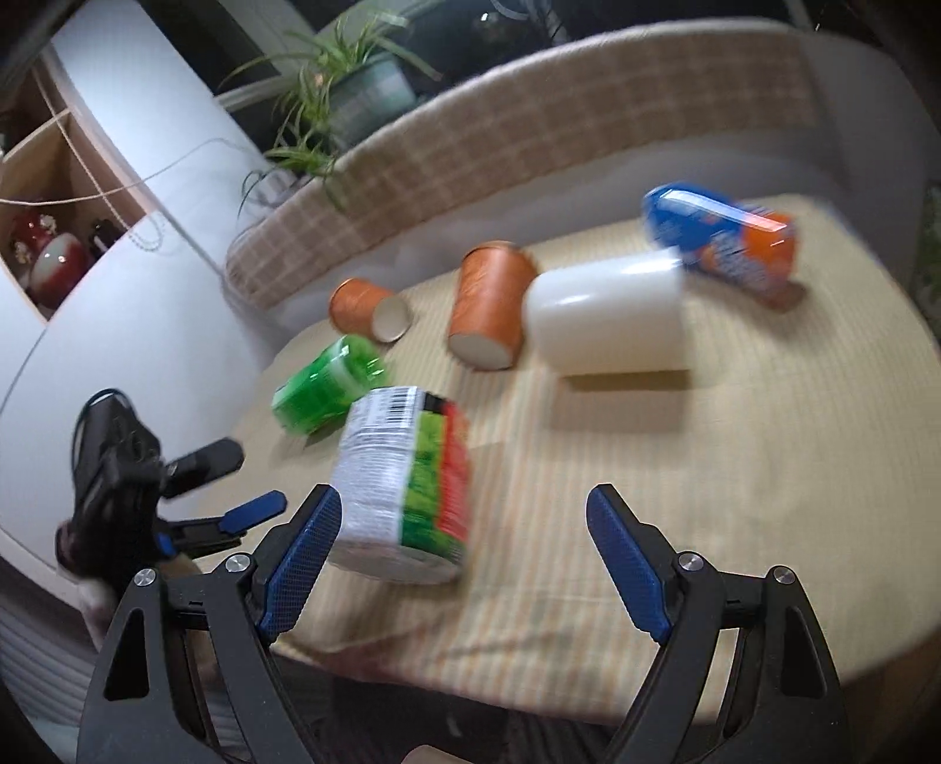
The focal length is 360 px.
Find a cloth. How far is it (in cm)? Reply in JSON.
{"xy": [772, 422], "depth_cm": 14.7}
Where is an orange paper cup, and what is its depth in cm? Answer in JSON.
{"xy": [485, 335], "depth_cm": 24.8}
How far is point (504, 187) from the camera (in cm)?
37.0
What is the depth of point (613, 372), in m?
0.21
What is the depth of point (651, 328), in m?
0.17
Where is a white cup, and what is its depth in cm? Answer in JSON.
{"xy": [606, 317], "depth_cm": 18.1}
